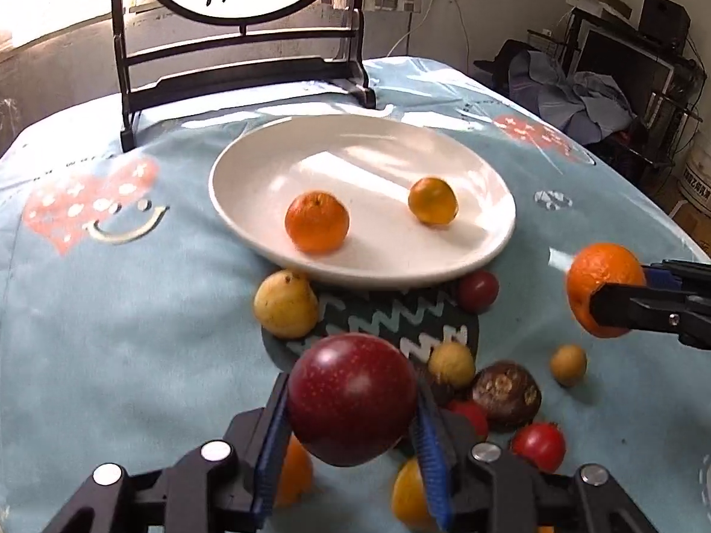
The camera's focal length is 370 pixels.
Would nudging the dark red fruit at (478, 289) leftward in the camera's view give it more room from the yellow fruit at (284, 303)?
no
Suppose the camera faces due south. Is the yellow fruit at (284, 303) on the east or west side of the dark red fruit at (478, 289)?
east
